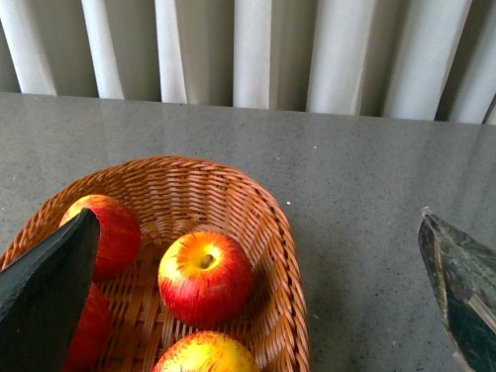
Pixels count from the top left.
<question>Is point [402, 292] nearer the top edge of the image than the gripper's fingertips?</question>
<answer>no</answer>
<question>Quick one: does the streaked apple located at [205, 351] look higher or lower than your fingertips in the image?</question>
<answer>lower</answer>
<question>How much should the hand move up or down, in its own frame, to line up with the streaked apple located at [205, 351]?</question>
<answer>down 5.9 in</answer>
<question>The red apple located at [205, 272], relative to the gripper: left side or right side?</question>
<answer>left</answer>
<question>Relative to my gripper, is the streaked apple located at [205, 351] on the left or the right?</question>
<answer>left</answer>
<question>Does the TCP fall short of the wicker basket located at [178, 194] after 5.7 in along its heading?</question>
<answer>yes</answer>
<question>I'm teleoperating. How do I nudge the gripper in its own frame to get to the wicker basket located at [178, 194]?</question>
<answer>left 2.1 in, down 7.8 in, forward 10.6 in</answer>
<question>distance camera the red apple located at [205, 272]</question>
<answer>about 11.3 in</answer>
